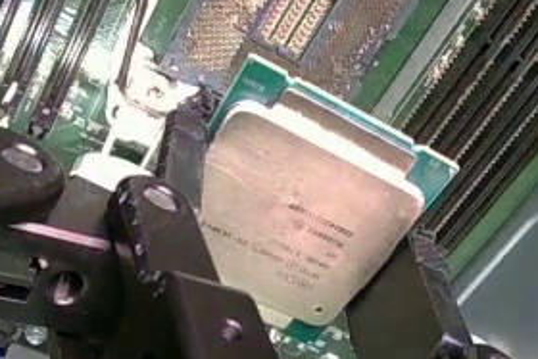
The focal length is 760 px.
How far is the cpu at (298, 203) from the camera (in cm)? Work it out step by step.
Physical span ≈ 4.3 cm
Endpoints: (206, 152), (391, 254)
Span in pixels = √((391 - 206)² + (254 - 152)²) = 211 px
Depth = focal length × physical span / span in pixels = 760 × 4.3 / 211 = 15.5 cm
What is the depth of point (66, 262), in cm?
10.7
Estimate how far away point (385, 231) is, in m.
0.150
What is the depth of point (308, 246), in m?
0.152
